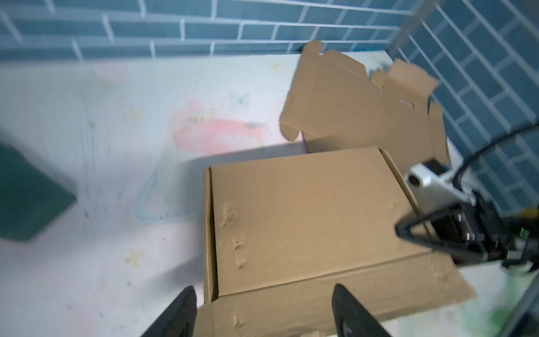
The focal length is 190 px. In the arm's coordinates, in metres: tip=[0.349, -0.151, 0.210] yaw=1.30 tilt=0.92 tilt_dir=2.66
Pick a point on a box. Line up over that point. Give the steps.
Box: pixel (302, 215)
Spot straight below the gripper: (230, 285)
Error right in the picture: about 0.089 m
Error up in the picture: about 0.075 m
Picture right, in the arm's axes = (cos(yaw), sin(yaw)) = (cos(1.30), sin(1.30)) = (0.267, 0.964)
Picture up, in the arm's axes = (-sin(yaw), cos(yaw)) = (-0.964, 0.267)
Move = error right * picture right + error up * picture up = 0.089 * (0.267, 0.964) + 0.075 * (-0.964, 0.267) = (-0.049, 0.106) m
New position = tip + move = (0.349, -0.151) + (-0.049, 0.106) = (0.300, -0.045) m
Length of the move = sqrt((-0.049)^2 + 0.106^2) = 0.117 m
Lined up to begin with (within 0.02 m)? 0.117 >= 0.02, so no
